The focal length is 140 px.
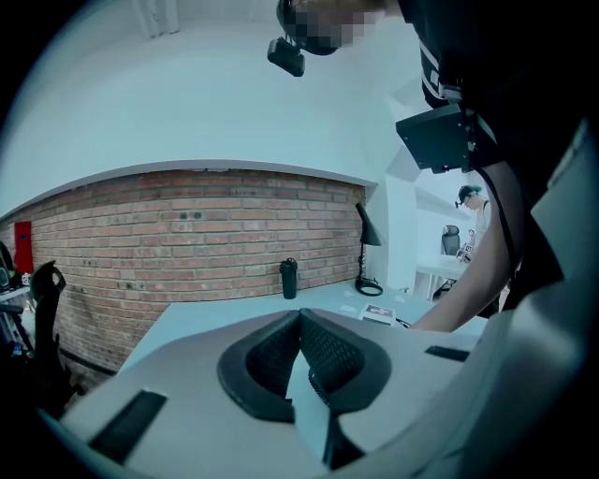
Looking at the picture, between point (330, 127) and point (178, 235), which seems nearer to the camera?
point (178, 235)

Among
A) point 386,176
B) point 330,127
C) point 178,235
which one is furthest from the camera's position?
point 386,176

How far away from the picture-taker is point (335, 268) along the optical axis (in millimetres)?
877

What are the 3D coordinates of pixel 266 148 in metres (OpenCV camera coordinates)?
(-0.143, -0.389, 0.568)

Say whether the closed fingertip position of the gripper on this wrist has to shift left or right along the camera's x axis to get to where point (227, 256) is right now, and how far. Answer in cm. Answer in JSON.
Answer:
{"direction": "left", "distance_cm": 35.5}

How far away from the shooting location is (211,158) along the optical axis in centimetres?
48.9

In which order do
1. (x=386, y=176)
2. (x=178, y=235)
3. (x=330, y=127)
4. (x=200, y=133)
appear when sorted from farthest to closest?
(x=386, y=176) → (x=330, y=127) → (x=178, y=235) → (x=200, y=133)

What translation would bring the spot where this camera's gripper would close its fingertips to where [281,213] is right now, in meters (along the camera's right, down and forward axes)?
(-0.099, -0.166, 0.633)

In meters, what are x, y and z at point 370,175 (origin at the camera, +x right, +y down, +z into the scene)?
(0.457, -0.379, 0.804)

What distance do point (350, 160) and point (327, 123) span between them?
0.258 meters

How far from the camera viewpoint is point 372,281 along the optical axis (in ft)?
2.709

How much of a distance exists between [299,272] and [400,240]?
0.711 m

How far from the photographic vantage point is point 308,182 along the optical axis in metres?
0.794

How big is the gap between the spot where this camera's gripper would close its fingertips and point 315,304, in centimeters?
58.7

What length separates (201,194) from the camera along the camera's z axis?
0.595 metres

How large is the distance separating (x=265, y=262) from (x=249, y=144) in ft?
1.872

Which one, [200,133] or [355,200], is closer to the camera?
[200,133]

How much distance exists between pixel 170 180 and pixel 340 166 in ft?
2.902

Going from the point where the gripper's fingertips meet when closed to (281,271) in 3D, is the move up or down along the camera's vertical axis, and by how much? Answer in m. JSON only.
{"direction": "down", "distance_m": 0.129}

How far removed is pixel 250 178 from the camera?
677 millimetres

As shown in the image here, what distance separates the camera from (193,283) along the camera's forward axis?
0.587 meters

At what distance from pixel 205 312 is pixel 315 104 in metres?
1.231

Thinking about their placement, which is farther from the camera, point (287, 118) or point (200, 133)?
point (287, 118)

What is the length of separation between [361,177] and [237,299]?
3.215 feet

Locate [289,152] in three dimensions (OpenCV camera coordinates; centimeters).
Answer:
(-4.0, -38.5, 60.8)

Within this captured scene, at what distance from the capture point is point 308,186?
0.795 meters

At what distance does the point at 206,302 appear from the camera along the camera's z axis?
1.950 feet
